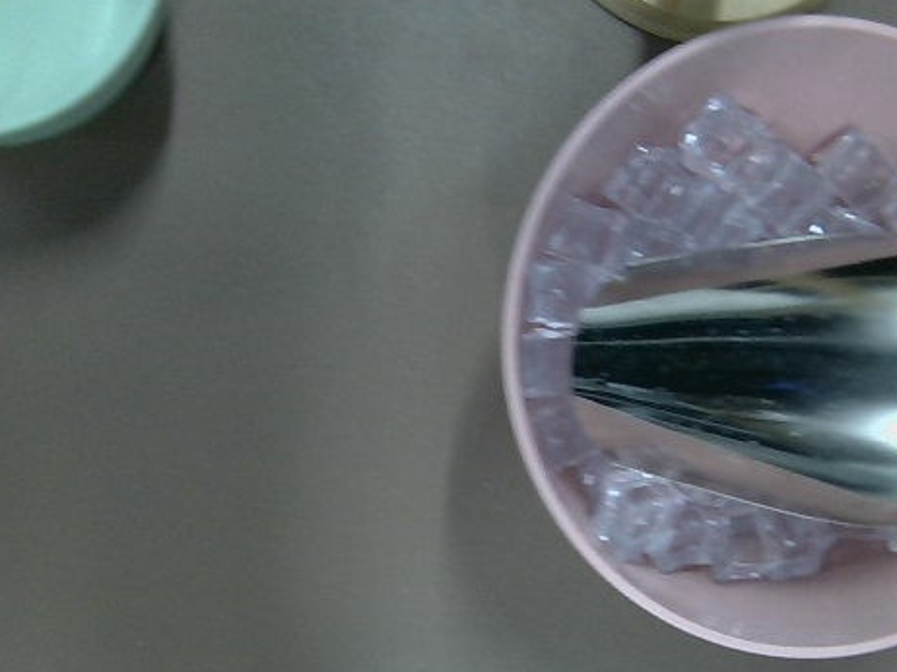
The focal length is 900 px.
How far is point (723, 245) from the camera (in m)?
0.31
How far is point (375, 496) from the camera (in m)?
0.36
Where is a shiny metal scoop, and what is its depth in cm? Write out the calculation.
Location: (866, 377)
Opposite edges: (850, 241), (850, 521)
Apparent span = 521 - 241 = 280 px
True span: about 8.9 cm
Depth = focal length * true span / apparent span = 900 * 8.9 / 280 = 28.6 cm
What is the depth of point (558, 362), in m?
0.29
